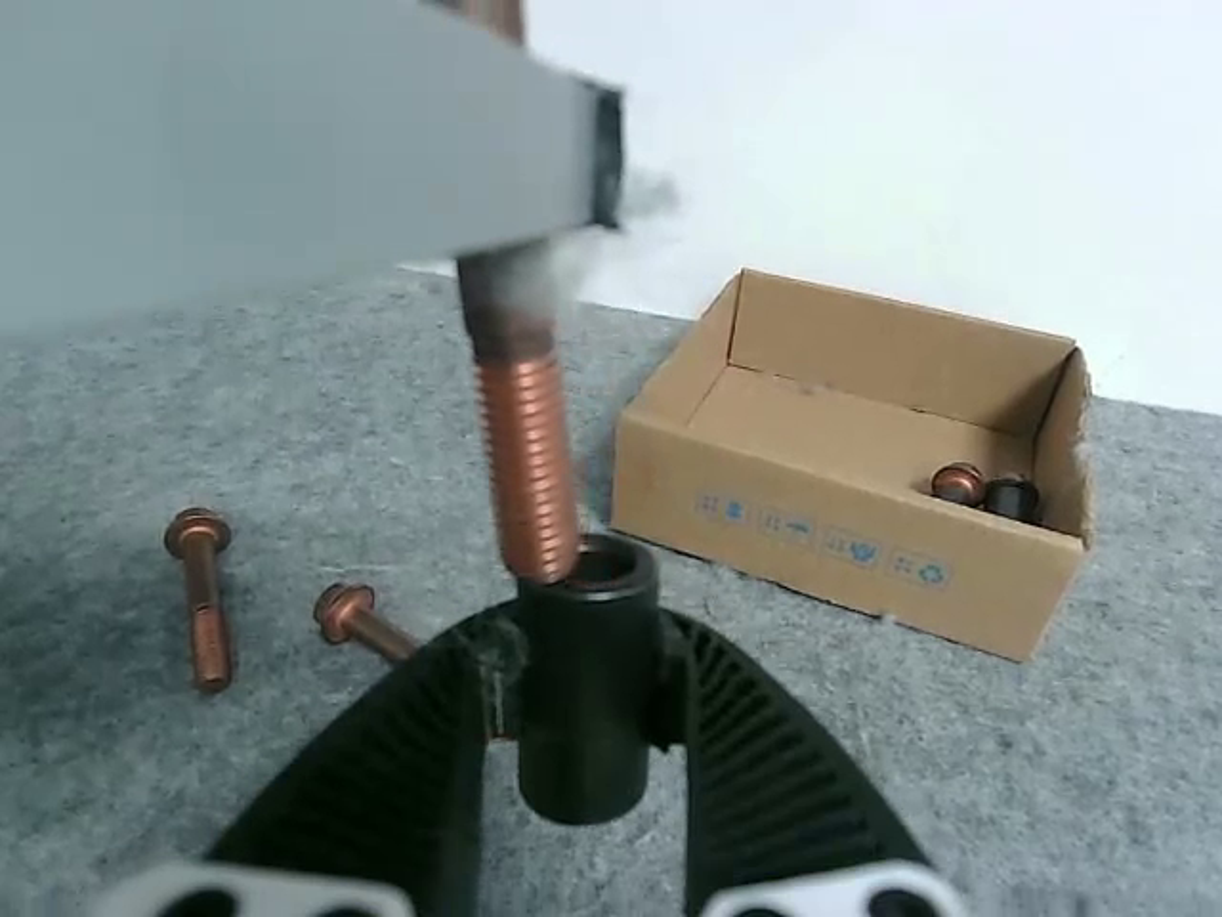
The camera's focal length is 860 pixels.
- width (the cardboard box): 156 millimeters
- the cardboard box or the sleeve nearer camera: the sleeve
